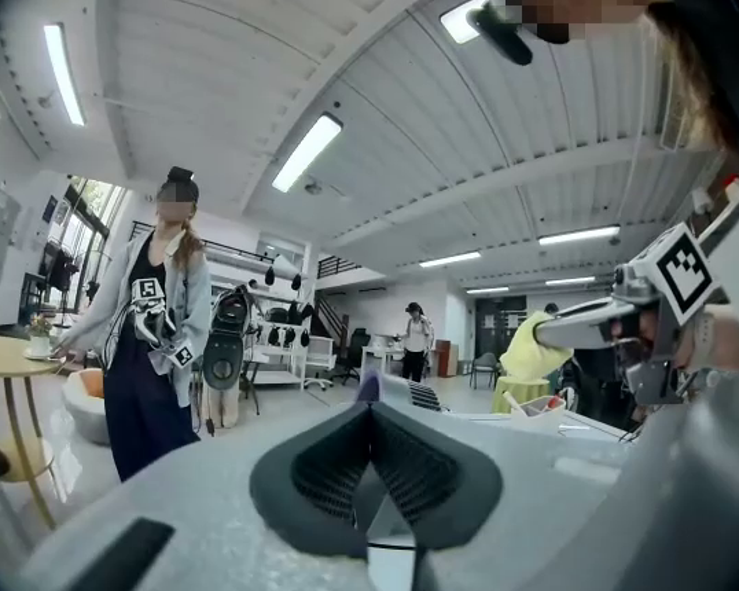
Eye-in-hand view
Input: The point at (515, 199) is how far from the camera, in meters? Leave out the unit.
Output: 2.42
Input: Tell me if the point at (297, 312) is nearer to the camera than 5m.
Output: Yes.
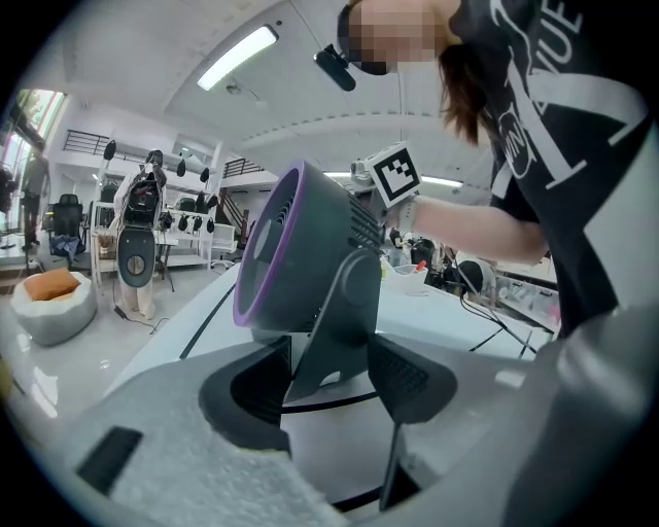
Input: The point at (393, 208) is how far from the camera, in meters? Leave out the unit.
Output: 0.22
Input: Tell me if the point at (345, 392) is nearer to the camera than 0.2m.
Output: Yes.
